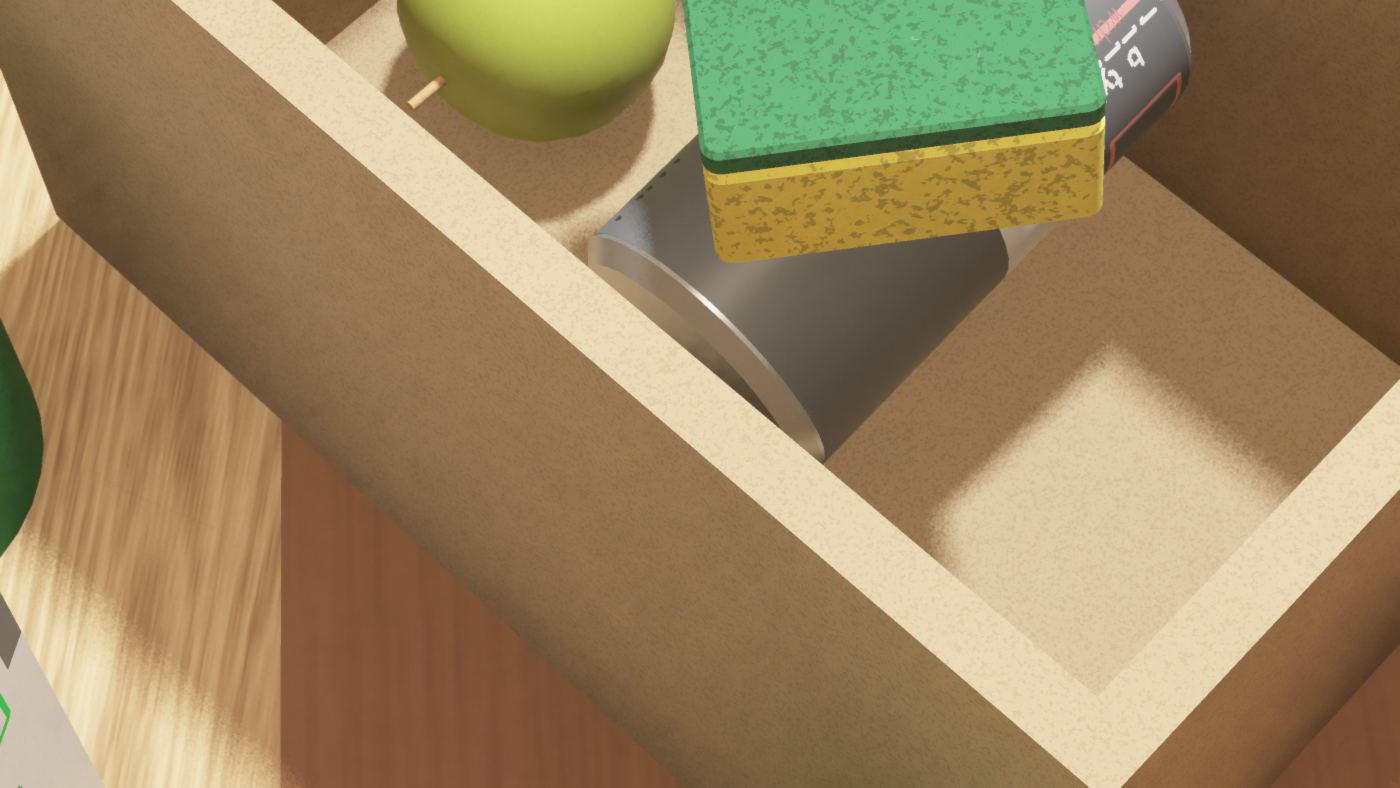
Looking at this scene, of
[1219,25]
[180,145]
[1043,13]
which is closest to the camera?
[1043,13]

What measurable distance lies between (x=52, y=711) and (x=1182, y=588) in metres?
0.248

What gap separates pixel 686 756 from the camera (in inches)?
24.02

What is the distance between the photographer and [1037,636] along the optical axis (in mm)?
641

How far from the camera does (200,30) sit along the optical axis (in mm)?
517

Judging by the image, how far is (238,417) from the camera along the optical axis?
672mm

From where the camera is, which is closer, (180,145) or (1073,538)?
(180,145)

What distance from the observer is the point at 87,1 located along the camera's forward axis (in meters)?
0.556

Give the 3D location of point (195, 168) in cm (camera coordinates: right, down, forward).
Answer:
(-10.1, -4.5, 57.9)

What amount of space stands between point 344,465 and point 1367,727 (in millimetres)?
234

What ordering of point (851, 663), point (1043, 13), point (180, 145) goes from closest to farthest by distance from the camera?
point (851, 663)
point (1043, 13)
point (180, 145)

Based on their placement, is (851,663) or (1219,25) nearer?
(851,663)

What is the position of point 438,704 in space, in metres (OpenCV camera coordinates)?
(-0.057, 0.068, 0.637)

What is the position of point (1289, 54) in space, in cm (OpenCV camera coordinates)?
(12.6, -7.3, 62.0)

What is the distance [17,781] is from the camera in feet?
1.823

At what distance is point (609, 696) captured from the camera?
24.51 inches

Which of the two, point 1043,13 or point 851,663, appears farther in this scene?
point 1043,13

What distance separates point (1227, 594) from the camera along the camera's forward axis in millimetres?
464

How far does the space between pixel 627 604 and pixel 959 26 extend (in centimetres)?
13.0

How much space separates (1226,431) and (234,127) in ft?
0.814

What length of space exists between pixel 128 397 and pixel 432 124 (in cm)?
9.9

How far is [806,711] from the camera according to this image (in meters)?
0.528

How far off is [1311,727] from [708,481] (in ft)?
0.631
